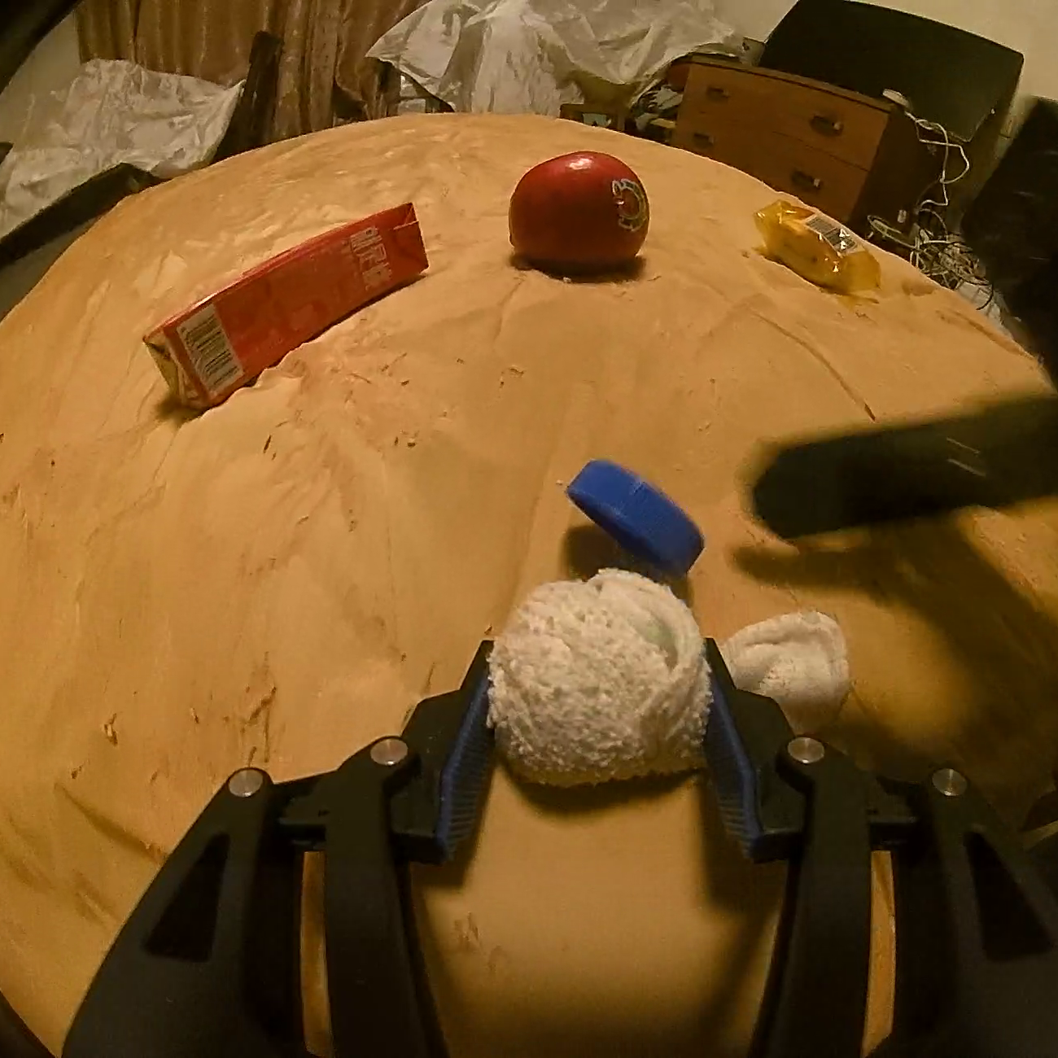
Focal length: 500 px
Picture a shutter sliding up over the image from the bottom. Which gets covered first: the blue cap at pixel (636, 521) or the dresser? Answer: the blue cap
With 12 o'clock as straight ahead, which is closer to the direction of the red carton at pixel (286, 305) for a viewer in front of the camera looking back at it: 9 o'clock or 3 o'clock? Answer: 3 o'clock
Suppose you tipped the photo onto its side so its top edge faced right. Which of the blue cap at pixel (636, 521) or the yellow wrapper would sit nearer the right edge? Answer: the yellow wrapper
Which way should a virtual pan shift the view, right or left, so that the yellow wrapper drifts toward the edge? Answer: left
If the red ball should be pushed away from the yellow wrapper, do the fingers go on its right or left side in the camera image? Answer: right
Stitching this image onto the left end of a panorama, would the red carton at pixel (286, 305) sit nearer the stitch line than the far edge? Answer: no
